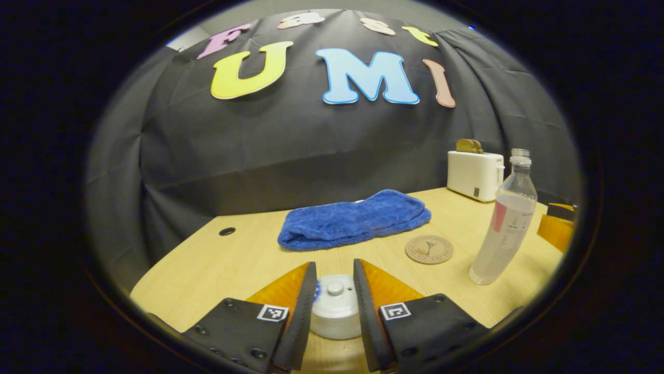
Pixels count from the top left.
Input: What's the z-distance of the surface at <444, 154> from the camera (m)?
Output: approximately 0.572 m
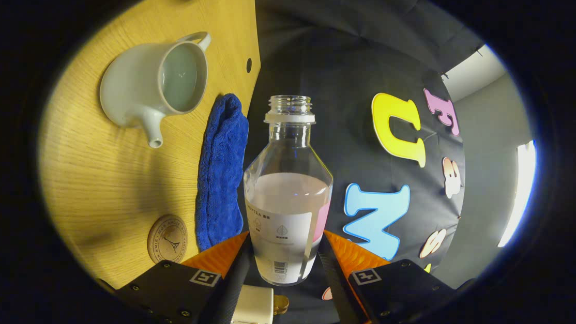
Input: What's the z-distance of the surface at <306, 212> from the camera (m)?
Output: approximately 0.086 m
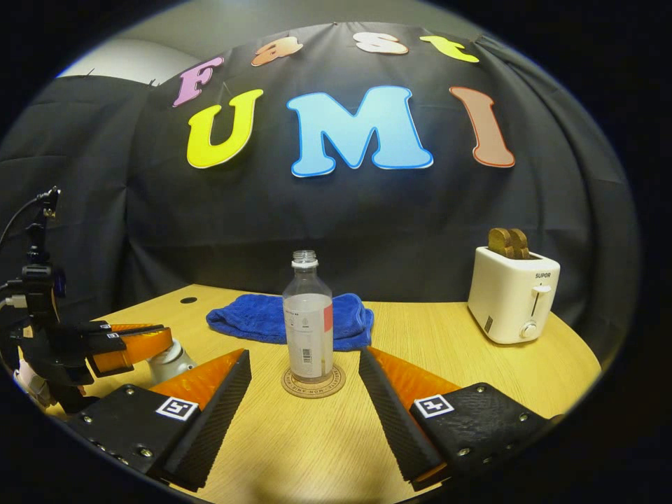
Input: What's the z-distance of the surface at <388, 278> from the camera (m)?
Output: approximately 0.576 m
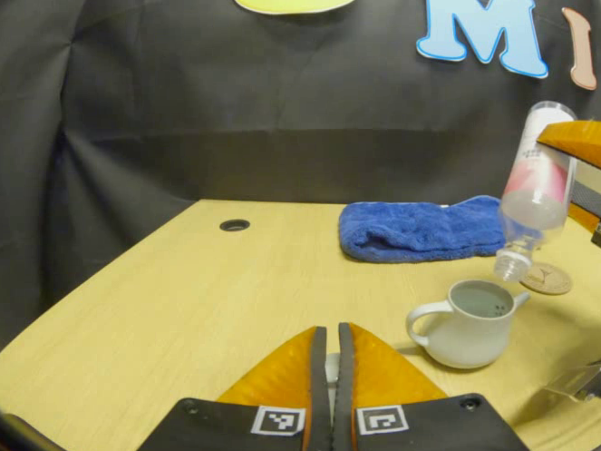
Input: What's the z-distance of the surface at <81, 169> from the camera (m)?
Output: approximately 0.598 m
